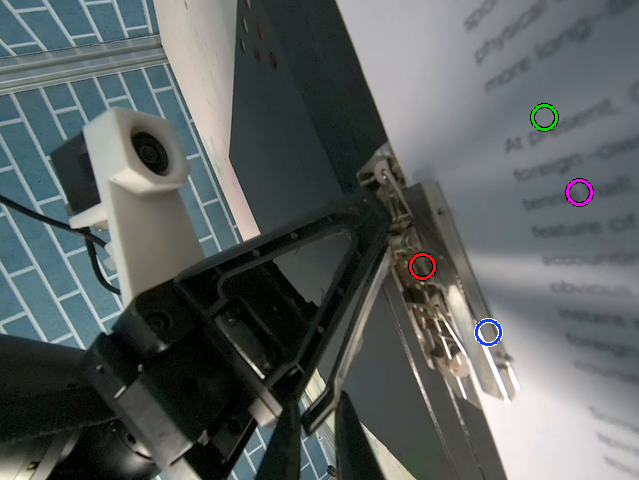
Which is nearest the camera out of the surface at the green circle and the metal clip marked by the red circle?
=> surface at the green circle
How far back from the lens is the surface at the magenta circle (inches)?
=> 2.1
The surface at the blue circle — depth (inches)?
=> 3.4
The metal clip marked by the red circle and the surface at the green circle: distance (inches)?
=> 2.2
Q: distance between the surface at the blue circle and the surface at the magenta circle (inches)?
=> 1.9
